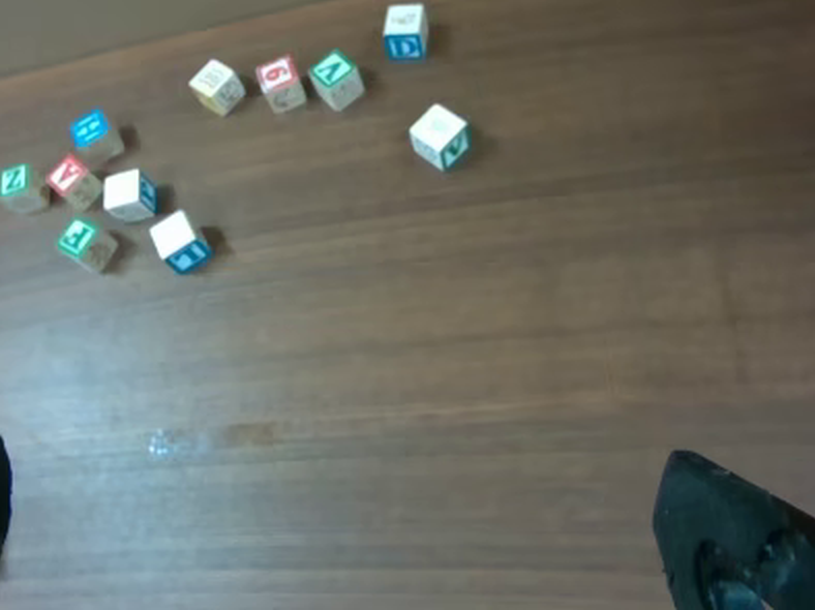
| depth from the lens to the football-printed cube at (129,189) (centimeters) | 51.8 |
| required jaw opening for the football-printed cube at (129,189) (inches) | 1.5 |
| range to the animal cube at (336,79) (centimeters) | 51.6 |
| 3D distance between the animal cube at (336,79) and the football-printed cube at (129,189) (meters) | 0.180 |
